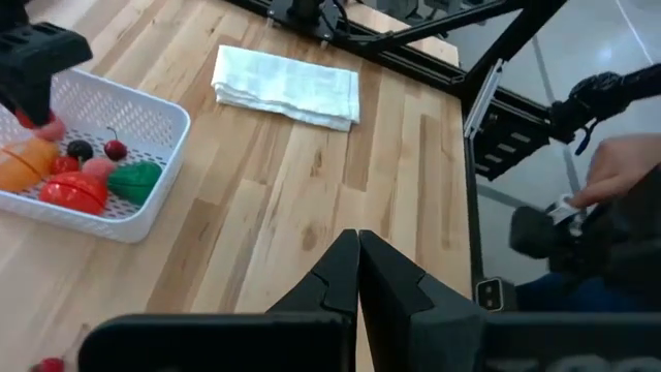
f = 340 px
Taking pixel column 510, row 199 as the reference, pixel column 534, row 90 is farther away by 52.2 cm.
The dark berry near column 80, row 150 sits 37.3 cm from the camera.
Pixel column 148, row 55 sits 49.3 cm from the camera.
The dark berry near column 80, row 150 lies at a distance from pixel column 142, row 287 of about 17.2 cm.
In terms of distance to the camera, between pixel column 253, row 96 and pixel column 142, row 287 the larger belongs to pixel column 253, row 96.
The nearer to the camera, of pixel column 539, row 154 and pixel column 48, row 222, is pixel column 48, row 222.
The segment joining pixel column 253, row 96 and pixel column 539, row 154 has a length of 227.7 cm.
